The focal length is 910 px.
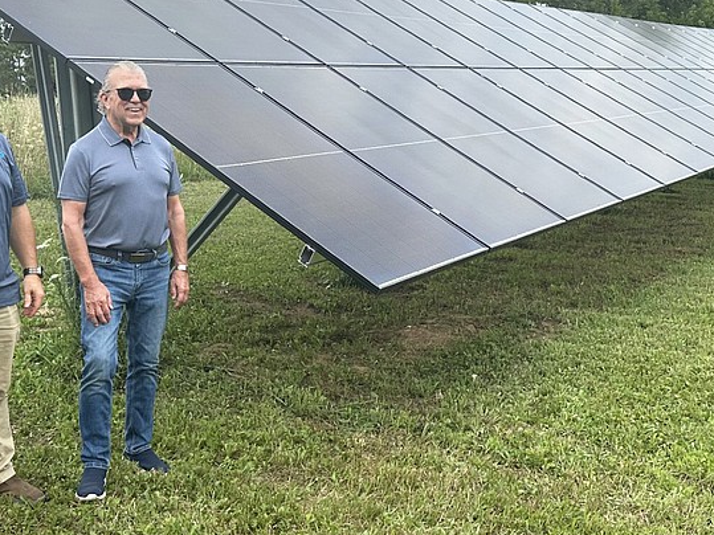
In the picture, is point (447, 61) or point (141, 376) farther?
point (447, 61)

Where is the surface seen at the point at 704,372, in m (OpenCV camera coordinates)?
(2.56, 0.77, 6.85)

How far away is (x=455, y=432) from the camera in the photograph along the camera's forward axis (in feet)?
18.7

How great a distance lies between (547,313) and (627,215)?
6.11 m

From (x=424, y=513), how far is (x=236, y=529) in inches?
37.5

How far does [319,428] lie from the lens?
228 inches

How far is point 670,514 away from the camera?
4764mm

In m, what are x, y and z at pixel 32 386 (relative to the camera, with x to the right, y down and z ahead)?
(-2.25, 0.82, 6.32)

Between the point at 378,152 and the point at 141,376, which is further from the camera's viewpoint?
the point at 378,152

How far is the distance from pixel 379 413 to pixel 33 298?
246 cm

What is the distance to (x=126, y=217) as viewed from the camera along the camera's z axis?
4.61m

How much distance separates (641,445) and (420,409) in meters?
1.40

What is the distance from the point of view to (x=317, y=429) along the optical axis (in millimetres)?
5767

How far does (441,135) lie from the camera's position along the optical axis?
292 inches

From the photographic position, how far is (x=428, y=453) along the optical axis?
17.7ft

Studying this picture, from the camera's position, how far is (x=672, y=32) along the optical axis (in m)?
22.9

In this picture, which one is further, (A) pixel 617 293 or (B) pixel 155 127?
(A) pixel 617 293

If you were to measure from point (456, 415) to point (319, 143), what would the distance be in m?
2.03

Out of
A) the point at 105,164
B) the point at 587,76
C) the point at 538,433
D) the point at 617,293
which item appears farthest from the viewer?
the point at 587,76

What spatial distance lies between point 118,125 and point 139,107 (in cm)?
15

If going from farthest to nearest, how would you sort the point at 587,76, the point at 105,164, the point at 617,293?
the point at 587,76 → the point at 617,293 → the point at 105,164

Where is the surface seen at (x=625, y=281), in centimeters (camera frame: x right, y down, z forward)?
(283, 14, 972)

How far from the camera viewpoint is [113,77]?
4.59 meters
